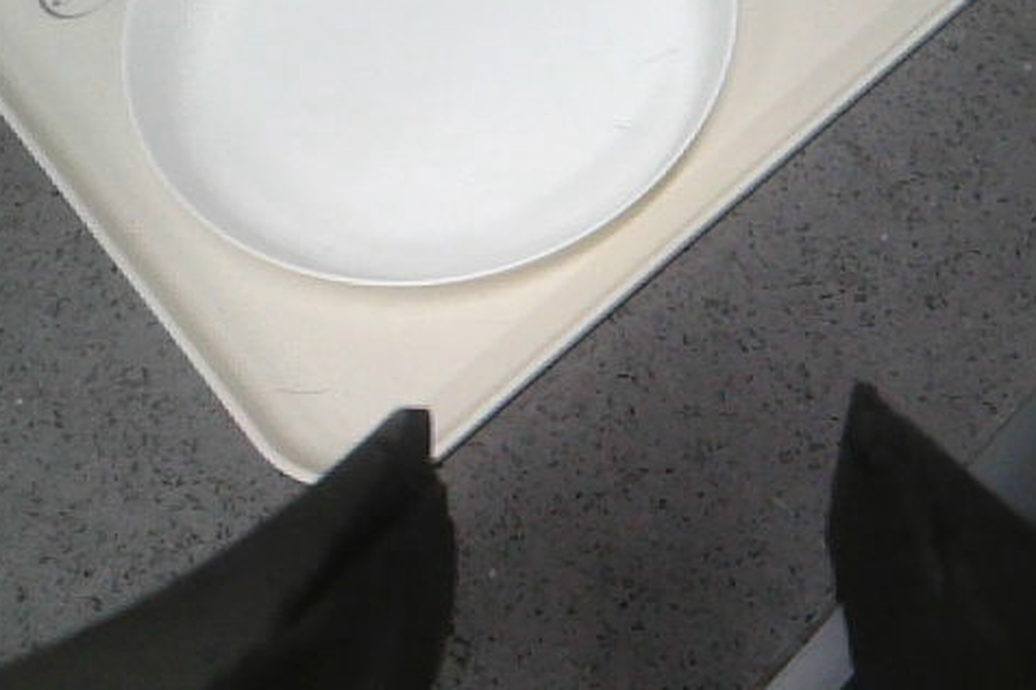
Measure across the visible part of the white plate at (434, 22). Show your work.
Physical size ≈ 18.3 cm
Opposite edges: (127, 30), (732, 30)
Size in pixels = 732 - 127 = 605 px
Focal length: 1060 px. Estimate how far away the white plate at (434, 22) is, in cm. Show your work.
Depth = focal length × physical size / size in pixels = 1060 × 18.3 / 605 = 32.1 cm
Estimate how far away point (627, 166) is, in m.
0.313
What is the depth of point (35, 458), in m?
0.291
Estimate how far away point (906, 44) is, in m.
0.323
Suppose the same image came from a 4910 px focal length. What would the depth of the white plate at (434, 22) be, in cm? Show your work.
Depth = focal length × physical size / size in pixels = 4910 × 18.3 / 605 = 148.5 cm
